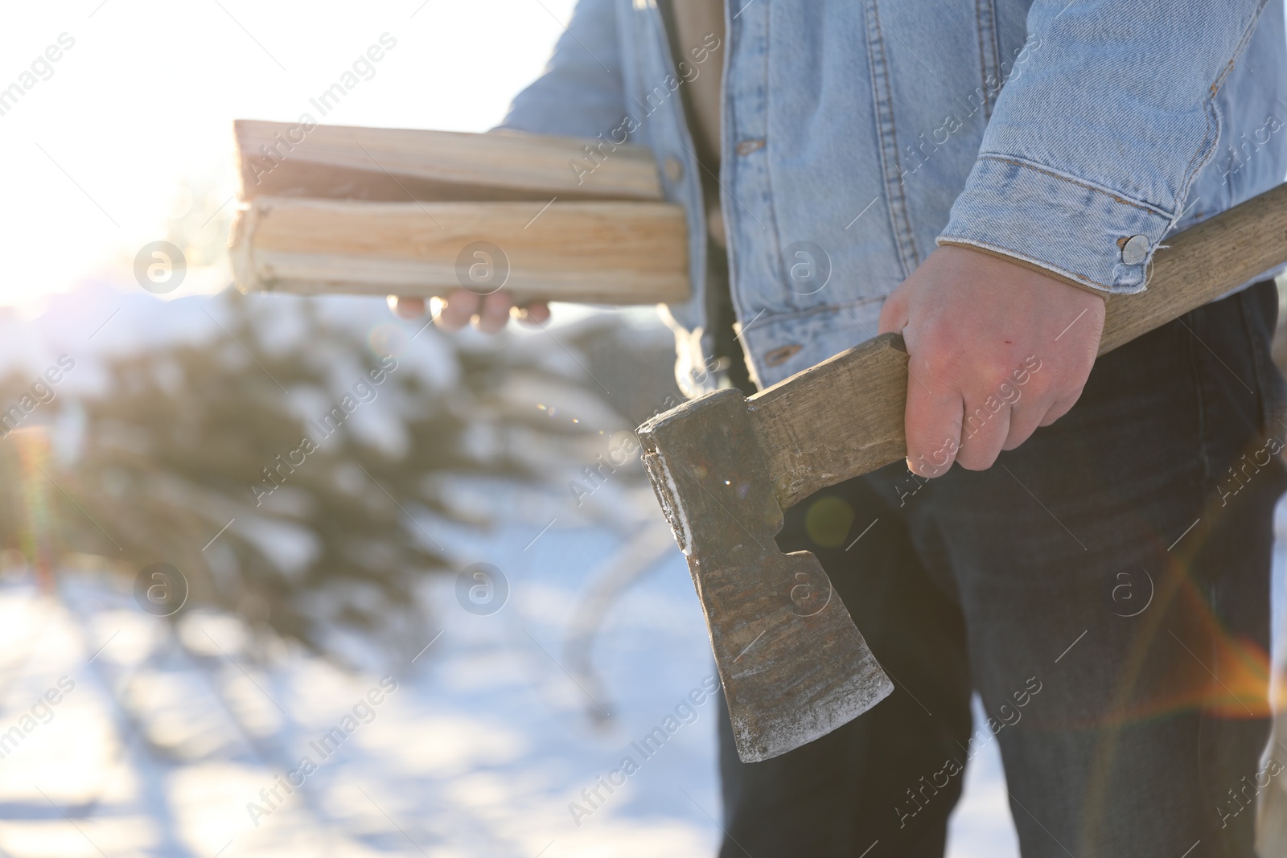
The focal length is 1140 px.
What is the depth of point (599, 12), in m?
0.95
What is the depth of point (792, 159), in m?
0.70
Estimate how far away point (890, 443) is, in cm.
61.0
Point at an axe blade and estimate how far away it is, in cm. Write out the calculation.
Location: (756, 583)
Edges: (681, 405), (820, 735)
Size in the image = √((820 − 681)² + (735 − 405)²) = 358 px
Physical size ≈ 19.0 cm
Distance = focal length × physical size ÷ size in the image = 1140 × 19.0 ÷ 358 = 60.5 cm
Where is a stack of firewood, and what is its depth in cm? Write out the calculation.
Location: (454, 216)
Edges: (242, 201), (682, 231)
Size in the image = √((682 − 242)² + (231 − 201)²) = 441 px
Physical size ≈ 33.4 cm
Distance = focal length × physical size ÷ size in the image = 1140 × 33.4 ÷ 441 = 86.3 cm
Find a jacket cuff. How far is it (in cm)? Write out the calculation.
Location: (1057, 224)
Edges: (959, 195), (1152, 252)
Size in the image = √((1152 − 959)² + (252 − 195)²) = 201 px
Physical size ≈ 9.9 cm
Distance = focal length × physical size ÷ size in the image = 1140 × 9.9 ÷ 201 = 56.1 cm
